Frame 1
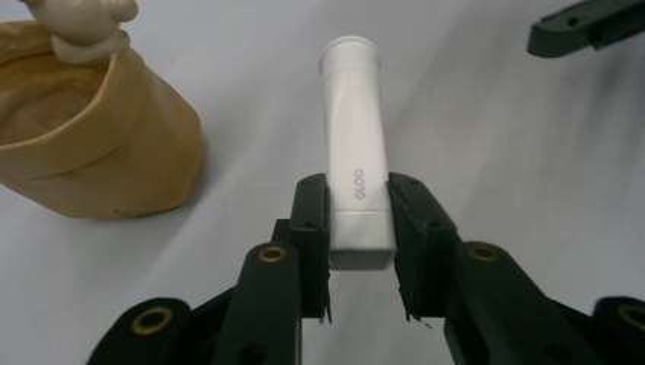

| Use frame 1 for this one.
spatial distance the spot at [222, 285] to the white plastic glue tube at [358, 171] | 11.1 centimeters |
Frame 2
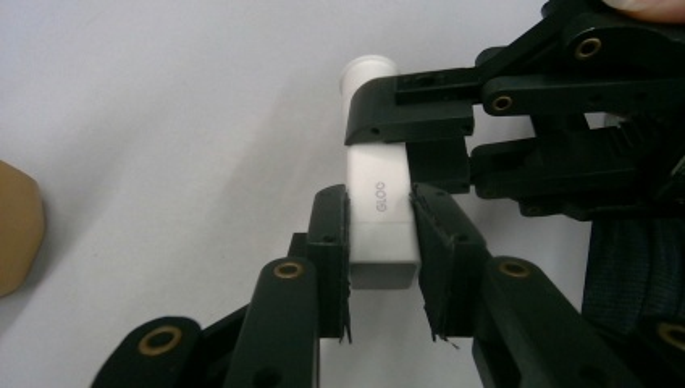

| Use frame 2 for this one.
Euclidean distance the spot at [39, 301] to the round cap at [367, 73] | 17.6 centimeters |
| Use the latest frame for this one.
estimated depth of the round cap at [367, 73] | 10.8 centimeters |
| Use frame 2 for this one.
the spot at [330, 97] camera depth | 22.1 centimeters |
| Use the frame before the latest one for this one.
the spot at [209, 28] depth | 23.8 centimeters |
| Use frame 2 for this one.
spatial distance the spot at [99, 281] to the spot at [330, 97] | 15.9 centimeters |
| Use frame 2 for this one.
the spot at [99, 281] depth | 16.4 centimeters |
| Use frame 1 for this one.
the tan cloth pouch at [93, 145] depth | 12.1 centimeters |
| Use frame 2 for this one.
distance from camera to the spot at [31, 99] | 19.7 centimeters |
